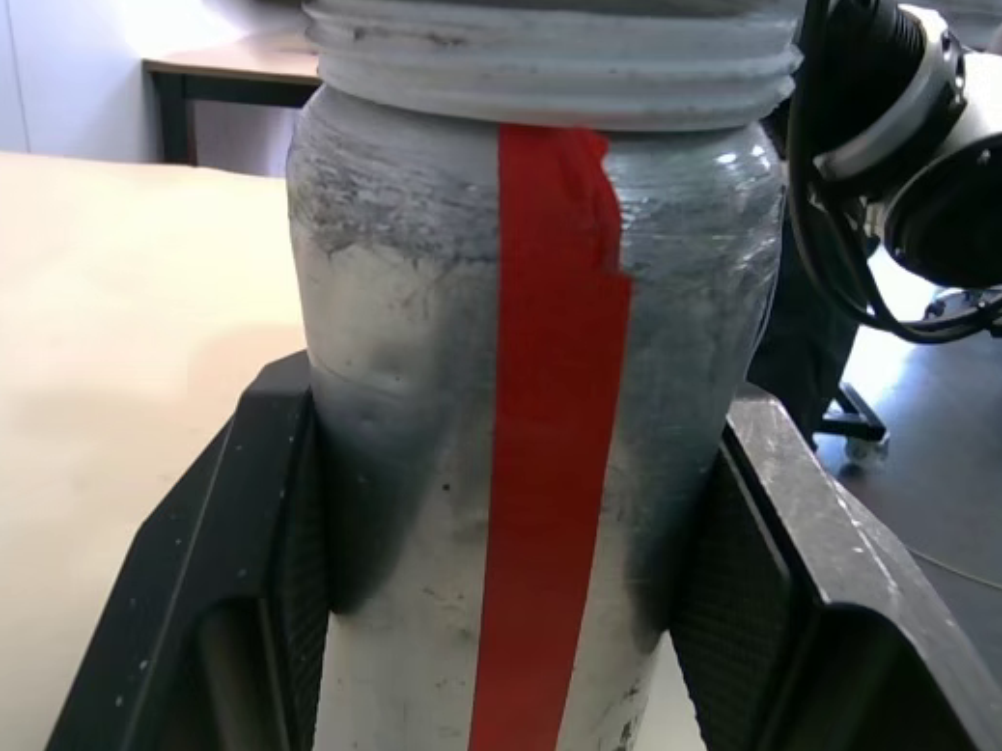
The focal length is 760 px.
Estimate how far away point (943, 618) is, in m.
0.057
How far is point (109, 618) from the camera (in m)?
0.060
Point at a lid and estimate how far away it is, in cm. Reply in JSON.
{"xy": [556, 49], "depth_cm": 5.5}
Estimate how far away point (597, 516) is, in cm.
6.5
